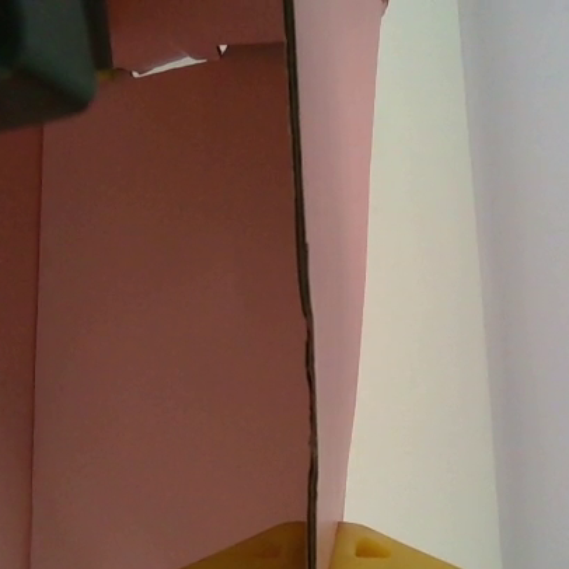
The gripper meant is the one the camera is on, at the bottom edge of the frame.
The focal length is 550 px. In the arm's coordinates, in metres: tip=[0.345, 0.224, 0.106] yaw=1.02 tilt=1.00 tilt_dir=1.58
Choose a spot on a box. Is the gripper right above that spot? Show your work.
Box: at (175, 351)
Where the gripper would land: (18, 463)
Gap right in the picture ≈ 0.027 m
Gap up in the picture ≈ 0.032 m
Picture right, in the arm's axes = (cos(yaw), sin(yaw)) = (cos(1.02), sin(1.02)) = (0.523, 0.852)
Picture up, in the arm's axes = (-sin(yaw), cos(yaw)) = (-0.852, 0.523)
Move = gap right × picture right + gap up × picture up = 0.027 × (0.523, 0.852) + 0.032 × (-0.852, 0.523) = (-0.013, 0.040) m
New position = tip + move = (0.345, 0.224) + (-0.013, 0.040) = (0.332, 0.264) m
Length of the move = √((-0.013)² + 0.040²) = 0.042 m
Lined up (within 0.02 m)? 0.042 ≥ 0.02, so no
